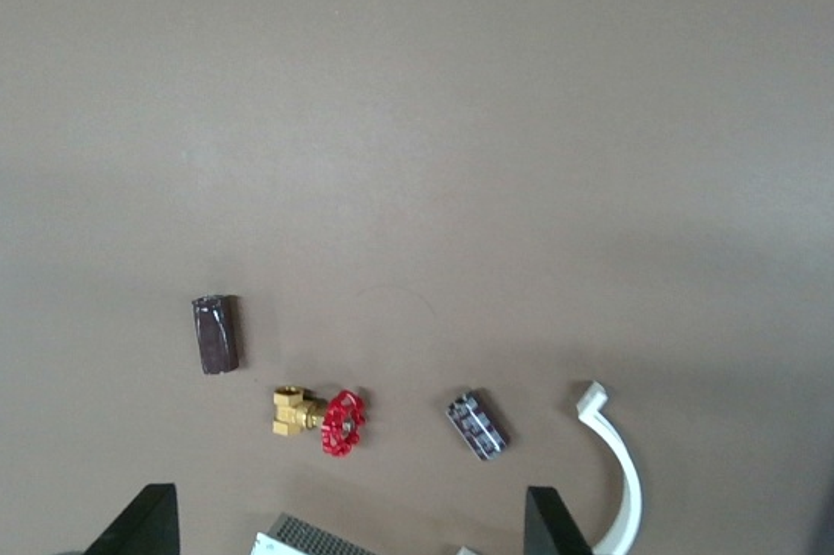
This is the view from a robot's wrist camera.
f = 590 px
Only counting the approach direction, the capacitor at (215, 335) is forward of the fingertip plane by 31.0cm.
To line the gripper up with the capacitor at (215, 335), it needs to move 12.9cm to the left.
On the wrist cam picture, the capacitor at (215, 335) is away from where the fingers aim, vertically, by 0.3cm up.
